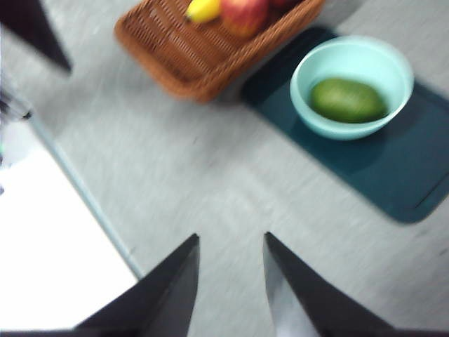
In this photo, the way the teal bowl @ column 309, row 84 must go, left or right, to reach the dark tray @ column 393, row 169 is right.
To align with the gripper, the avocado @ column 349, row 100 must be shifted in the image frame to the left.
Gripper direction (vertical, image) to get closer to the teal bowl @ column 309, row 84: up.
